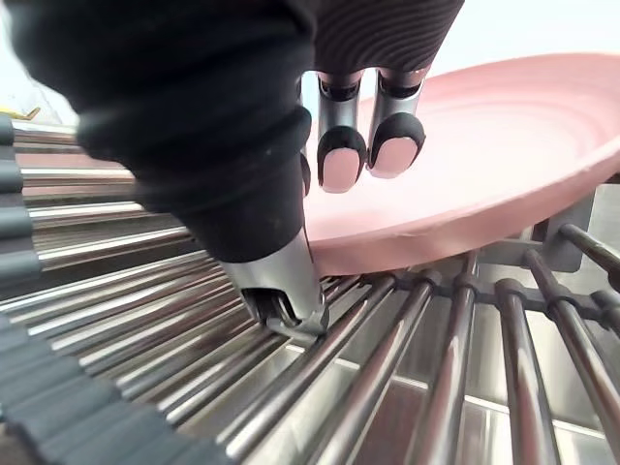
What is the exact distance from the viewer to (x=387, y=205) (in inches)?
6.70

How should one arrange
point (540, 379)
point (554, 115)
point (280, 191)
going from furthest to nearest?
1. point (554, 115)
2. point (540, 379)
3. point (280, 191)

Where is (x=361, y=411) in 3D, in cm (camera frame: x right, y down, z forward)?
(1.4, 4.0, 7.0)

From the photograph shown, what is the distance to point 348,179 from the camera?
0.114m

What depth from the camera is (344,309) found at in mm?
120

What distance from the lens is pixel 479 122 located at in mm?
194

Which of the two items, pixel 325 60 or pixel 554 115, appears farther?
pixel 554 115

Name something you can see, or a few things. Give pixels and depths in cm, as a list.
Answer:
- plate [504,165]: 15.3 cm
- rack bars [454,365]: 8.4 cm

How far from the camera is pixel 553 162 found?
13.7cm

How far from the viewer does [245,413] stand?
0.067 metres

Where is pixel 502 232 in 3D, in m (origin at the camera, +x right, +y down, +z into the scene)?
(0.065, -0.004, 0.094)

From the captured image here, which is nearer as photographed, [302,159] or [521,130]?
[302,159]

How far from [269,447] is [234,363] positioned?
0.031 meters

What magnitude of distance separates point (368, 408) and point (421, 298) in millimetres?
66

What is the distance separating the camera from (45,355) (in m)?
0.059

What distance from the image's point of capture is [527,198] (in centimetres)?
8.7

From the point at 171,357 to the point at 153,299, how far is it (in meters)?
0.033

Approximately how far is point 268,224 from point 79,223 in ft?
0.381
